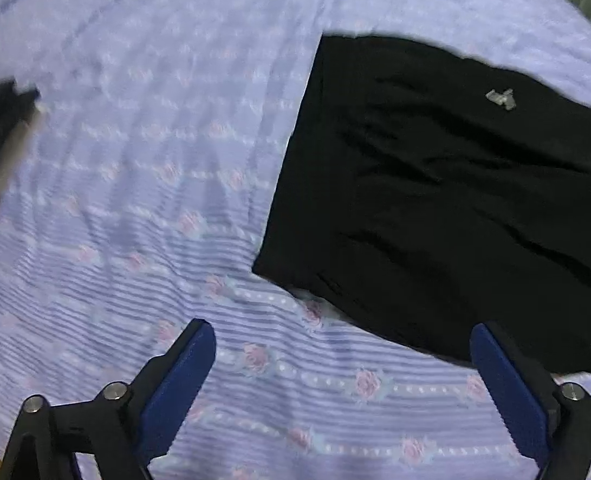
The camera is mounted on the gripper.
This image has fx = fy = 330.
Which of these is closer to the viewer: the spot at 333,96 or the spot at 538,70? Use a full sentence.
Of the spot at 333,96 and the spot at 538,70, the shallower in depth is the spot at 333,96.
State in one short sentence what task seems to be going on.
The gripper seems to be about to handle or fold a piece of fabric.
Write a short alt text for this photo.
Black cloth on a floral bedspread
Roughly how far is the lilac bedspread at 142,90 from the spot at 505,431 in the actual scene? Use a full sentence.
The lilac bedspread at 142,90 and the spot at 505,431 sit about 54.1 centimeters from each other.
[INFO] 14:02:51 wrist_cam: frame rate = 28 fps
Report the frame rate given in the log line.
28 fps
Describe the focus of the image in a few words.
Somewhat soft, blurrier towards the edges
Work out how far the spot at 586,103 is from the camera's viewpoint. Use a full sentence.
The distance between the camera and the spot at 586,103 comes out to 36.4 centimeters.
